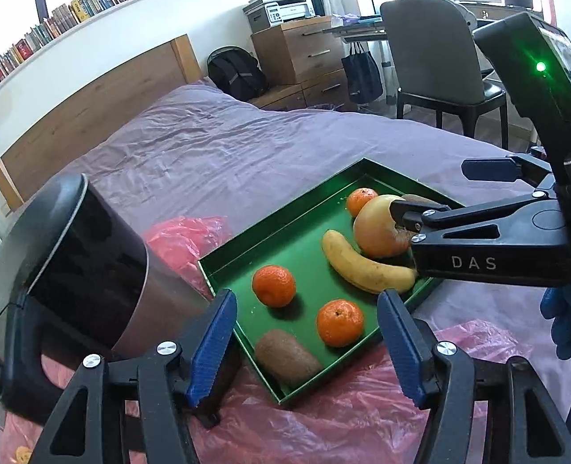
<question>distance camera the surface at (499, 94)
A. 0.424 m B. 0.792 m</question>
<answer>B</answer>
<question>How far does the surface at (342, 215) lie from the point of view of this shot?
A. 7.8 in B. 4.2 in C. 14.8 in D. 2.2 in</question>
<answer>C</answer>
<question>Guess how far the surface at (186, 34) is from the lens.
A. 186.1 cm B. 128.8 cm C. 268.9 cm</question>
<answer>B</answer>
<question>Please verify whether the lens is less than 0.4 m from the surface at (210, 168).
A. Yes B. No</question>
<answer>B</answer>
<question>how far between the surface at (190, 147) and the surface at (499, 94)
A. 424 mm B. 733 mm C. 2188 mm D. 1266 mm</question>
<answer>D</answer>
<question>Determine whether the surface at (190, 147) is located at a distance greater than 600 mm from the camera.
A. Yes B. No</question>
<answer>A</answer>
